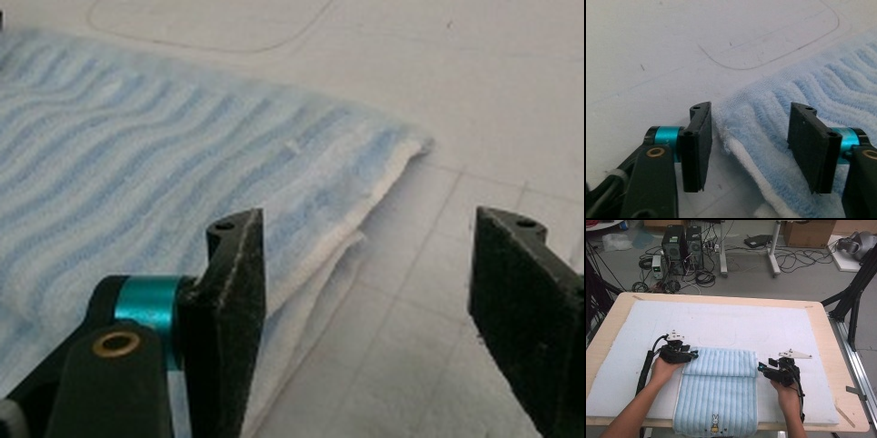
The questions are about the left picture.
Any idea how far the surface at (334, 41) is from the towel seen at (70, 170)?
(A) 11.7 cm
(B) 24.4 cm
A

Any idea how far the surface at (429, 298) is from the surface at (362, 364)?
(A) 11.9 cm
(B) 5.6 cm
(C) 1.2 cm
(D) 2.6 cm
D

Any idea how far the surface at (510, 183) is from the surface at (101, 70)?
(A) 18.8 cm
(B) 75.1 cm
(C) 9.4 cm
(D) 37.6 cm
A

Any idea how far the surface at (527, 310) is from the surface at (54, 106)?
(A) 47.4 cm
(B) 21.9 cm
B

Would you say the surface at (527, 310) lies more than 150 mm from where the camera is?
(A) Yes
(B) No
B

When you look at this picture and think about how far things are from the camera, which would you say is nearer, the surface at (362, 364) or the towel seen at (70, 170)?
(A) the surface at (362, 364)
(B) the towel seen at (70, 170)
A

